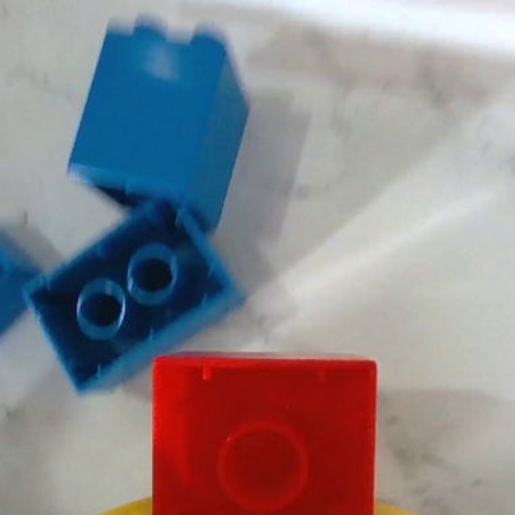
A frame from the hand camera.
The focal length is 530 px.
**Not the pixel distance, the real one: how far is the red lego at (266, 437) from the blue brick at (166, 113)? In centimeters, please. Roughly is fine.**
9 cm

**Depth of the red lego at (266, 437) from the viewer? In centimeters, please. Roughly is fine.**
7 cm

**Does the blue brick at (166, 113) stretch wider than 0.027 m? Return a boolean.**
True

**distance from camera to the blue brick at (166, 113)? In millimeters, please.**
125 mm

